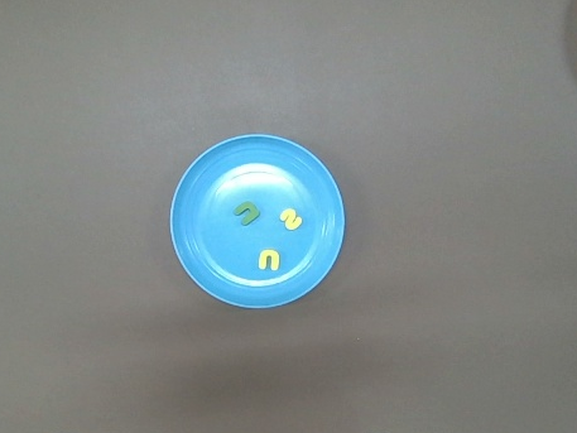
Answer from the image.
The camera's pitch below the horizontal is 86°.
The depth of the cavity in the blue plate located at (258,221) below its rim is 0.7 inches.
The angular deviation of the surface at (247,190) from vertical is 89°.
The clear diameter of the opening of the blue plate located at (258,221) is 7.2 inches.
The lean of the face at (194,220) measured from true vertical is 69°.
